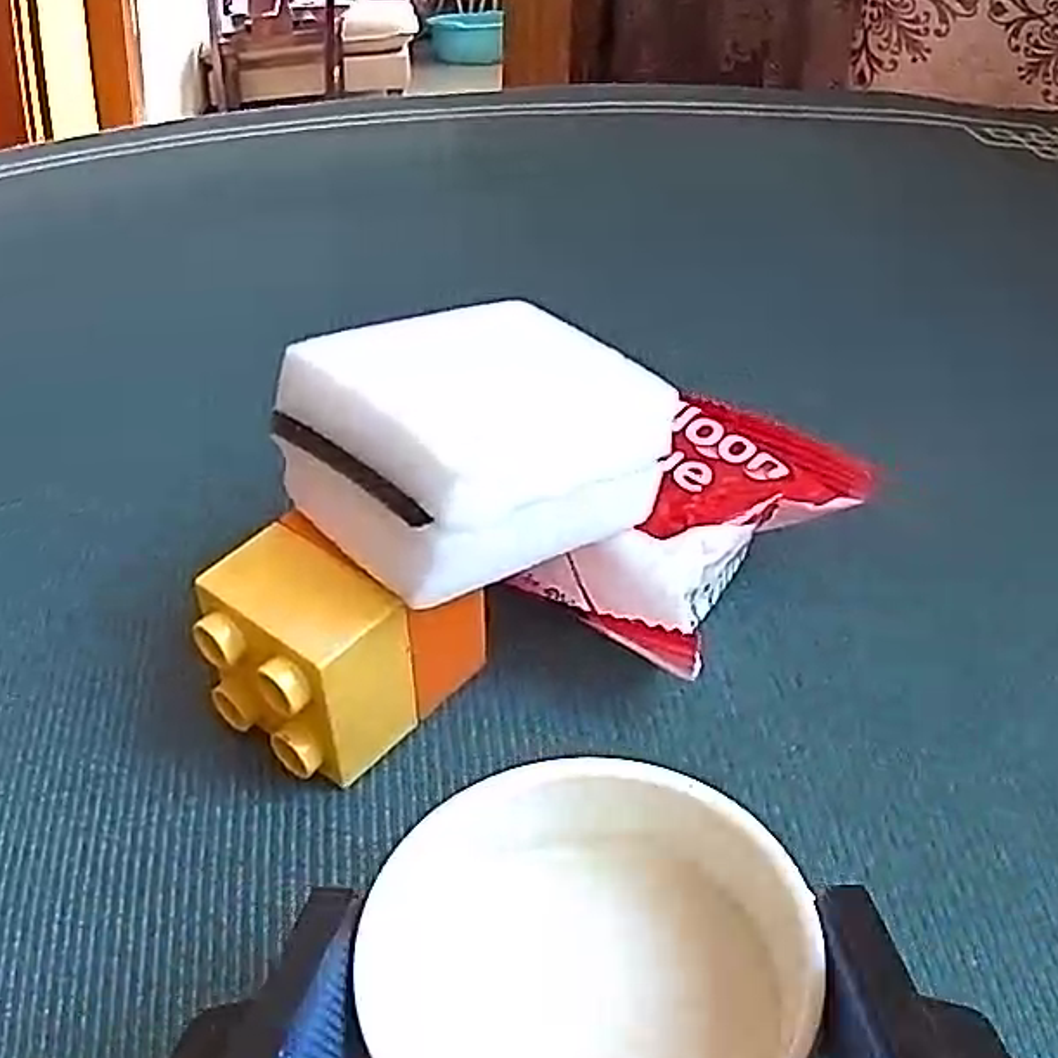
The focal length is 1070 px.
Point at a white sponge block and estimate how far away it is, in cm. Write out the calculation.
Position in the image: (499, 407)
Endpoints: (329, 443), (666, 384)
Span in the image = √((666 - 329)² + (443 - 384)²) = 342 px
True span ≈ 5.6 cm
Depth = focal length × true span / span in the image = 1070 × 5.6 / 342 = 17.5 cm
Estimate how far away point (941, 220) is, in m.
0.378
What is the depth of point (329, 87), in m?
2.786
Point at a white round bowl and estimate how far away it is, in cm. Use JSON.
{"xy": [586, 961], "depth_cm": 11.1}
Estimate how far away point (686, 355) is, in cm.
28.8
